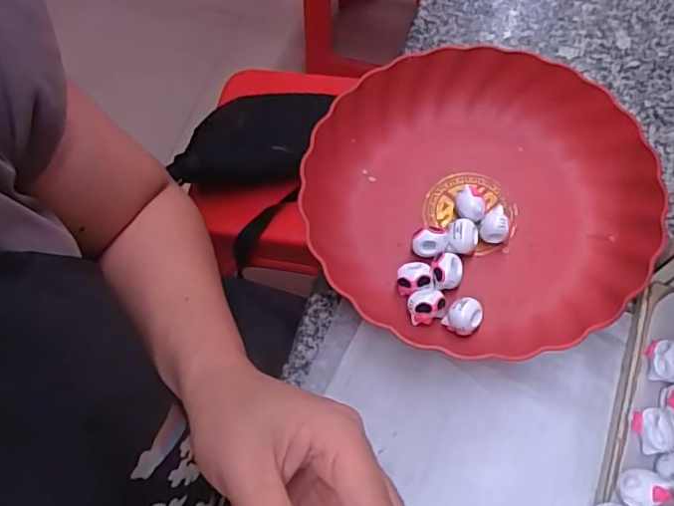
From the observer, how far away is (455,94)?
0.46 m

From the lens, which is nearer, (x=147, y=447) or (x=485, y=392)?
(x=147, y=447)

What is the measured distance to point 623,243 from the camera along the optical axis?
15.48 inches

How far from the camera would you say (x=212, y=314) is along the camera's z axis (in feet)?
0.95

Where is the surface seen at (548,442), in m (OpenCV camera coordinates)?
(0.135, 0.121, 0.355)

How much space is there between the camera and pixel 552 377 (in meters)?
0.37

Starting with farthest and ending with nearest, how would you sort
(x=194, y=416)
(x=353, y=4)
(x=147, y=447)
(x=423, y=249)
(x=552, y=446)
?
(x=353, y=4), (x=423, y=249), (x=552, y=446), (x=147, y=447), (x=194, y=416)

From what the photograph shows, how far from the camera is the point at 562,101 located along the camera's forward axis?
0.43 meters

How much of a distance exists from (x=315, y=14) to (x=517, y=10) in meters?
1.16

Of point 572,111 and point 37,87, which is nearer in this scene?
point 37,87

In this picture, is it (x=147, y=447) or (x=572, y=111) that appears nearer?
(x=147, y=447)

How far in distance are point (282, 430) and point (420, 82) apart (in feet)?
1.07

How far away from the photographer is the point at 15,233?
0.23 metres

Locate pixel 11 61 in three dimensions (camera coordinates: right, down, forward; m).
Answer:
(-0.135, -0.080, 0.231)

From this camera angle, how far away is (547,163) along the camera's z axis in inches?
17.42

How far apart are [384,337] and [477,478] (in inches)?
4.28

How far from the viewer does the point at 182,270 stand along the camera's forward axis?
1.047ft

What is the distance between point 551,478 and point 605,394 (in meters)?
0.07

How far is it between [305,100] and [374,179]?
391 millimetres

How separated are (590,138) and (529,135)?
0.152 ft

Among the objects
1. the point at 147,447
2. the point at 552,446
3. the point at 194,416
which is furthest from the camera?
the point at 552,446

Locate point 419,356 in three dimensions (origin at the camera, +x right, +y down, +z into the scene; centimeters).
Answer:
(5.8, 7.2, 38.8)

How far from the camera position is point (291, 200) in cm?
72.4
